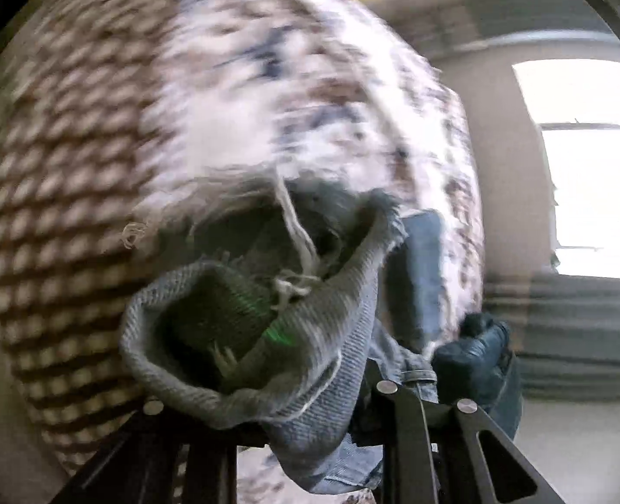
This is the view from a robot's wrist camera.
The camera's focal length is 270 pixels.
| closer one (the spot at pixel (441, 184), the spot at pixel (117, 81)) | The spot at pixel (117, 81) |
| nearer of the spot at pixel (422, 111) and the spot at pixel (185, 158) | The spot at pixel (185, 158) |
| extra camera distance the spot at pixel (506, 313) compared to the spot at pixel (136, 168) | 1124 mm |
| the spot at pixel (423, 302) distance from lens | 438 mm |
